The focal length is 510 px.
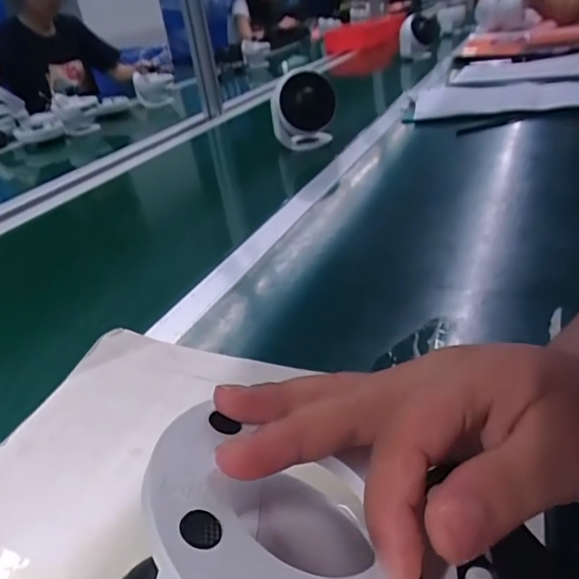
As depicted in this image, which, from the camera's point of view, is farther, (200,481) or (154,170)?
(154,170)

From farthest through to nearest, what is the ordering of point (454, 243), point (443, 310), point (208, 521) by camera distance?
point (454, 243) → point (443, 310) → point (208, 521)

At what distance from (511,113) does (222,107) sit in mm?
660

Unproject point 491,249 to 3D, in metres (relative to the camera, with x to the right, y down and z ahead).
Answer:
(0.203, -0.041, 0.513)

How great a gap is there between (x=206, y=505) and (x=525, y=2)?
2.465 m

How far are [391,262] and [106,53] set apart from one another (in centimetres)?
172.1

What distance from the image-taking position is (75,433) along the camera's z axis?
1.183 feet

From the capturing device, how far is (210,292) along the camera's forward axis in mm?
519

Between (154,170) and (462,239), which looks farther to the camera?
(154,170)

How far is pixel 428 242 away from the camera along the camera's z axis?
0.541 meters

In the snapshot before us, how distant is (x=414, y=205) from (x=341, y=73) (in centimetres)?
173.7

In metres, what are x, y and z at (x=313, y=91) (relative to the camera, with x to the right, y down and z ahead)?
(0.042, -0.354, 0.910)

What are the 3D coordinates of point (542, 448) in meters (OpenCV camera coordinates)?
(0.072, 0.045, 0.145)

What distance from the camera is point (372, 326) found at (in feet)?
1.439

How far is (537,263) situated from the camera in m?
0.492

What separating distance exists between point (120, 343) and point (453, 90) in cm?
103.1

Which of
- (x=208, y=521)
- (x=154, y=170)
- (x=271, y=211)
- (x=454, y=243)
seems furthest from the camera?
(x=154, y=170)

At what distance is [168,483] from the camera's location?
13.5 cm

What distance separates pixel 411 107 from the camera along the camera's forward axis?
105.1 centimetres

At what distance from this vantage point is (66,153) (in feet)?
4.371

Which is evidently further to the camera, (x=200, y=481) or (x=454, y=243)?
(x=454, y=243)

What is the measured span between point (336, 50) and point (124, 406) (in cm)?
183.5

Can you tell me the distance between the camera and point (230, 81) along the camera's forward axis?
2.001 metres
